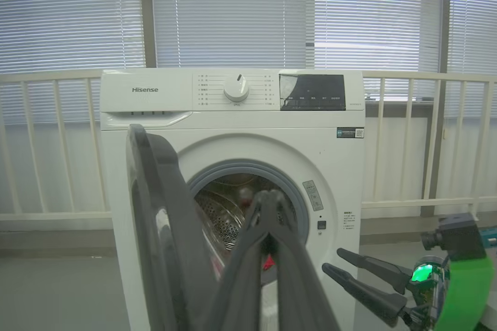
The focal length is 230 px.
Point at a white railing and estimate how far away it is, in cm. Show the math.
Pixel: (476, 198)
Endpoints: (462, 204), (463, 74)
Apparent size = √((463 − 462)² + (204 − 74)²) = 130 px
Physical size ≈ 82.9 cm
Distance from the camera = focal length × physical size ÷ apparent size = 230 × 82.9 ÷ 130 = 146.7 cm
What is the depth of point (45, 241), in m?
1.268
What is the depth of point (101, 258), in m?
1.218
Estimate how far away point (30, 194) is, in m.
1.163
